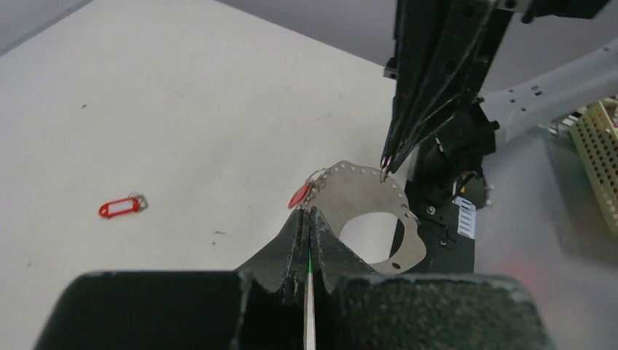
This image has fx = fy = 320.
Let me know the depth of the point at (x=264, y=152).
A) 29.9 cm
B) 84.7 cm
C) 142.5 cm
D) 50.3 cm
D

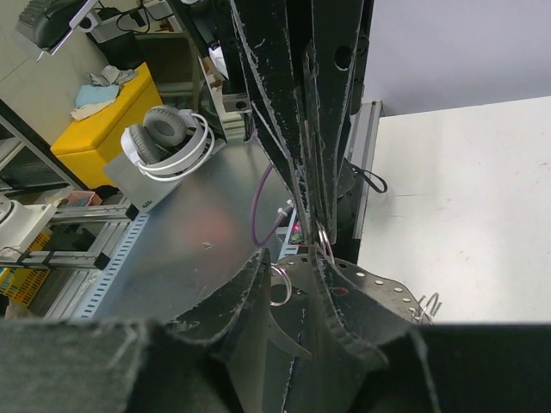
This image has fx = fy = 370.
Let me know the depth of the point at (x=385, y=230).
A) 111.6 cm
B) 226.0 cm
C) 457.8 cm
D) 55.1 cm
D

